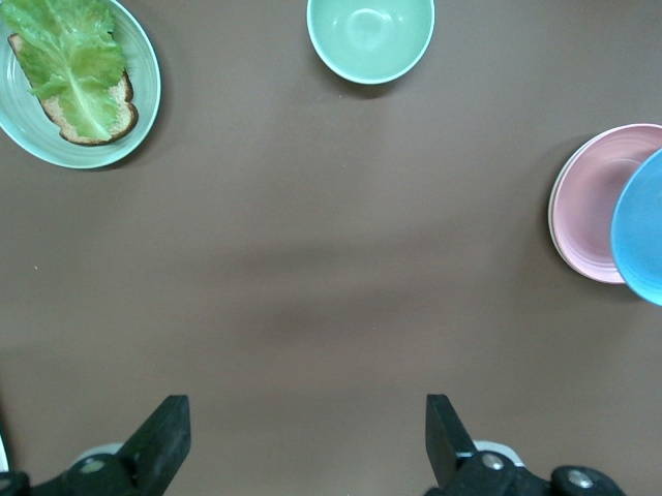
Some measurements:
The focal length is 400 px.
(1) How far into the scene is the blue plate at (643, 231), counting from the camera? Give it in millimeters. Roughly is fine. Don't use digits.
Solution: Four hundred twenty-eight millimetres
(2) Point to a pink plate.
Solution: (591, 203)
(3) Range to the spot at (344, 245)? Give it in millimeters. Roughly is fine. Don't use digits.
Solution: Five hundred nineteen millimetres
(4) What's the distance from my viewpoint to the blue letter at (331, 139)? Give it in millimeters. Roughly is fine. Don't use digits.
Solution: No blue letter visible
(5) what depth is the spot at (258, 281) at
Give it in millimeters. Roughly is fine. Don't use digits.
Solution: Five hundred twenty-six millimetres
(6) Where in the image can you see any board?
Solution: No board in this image
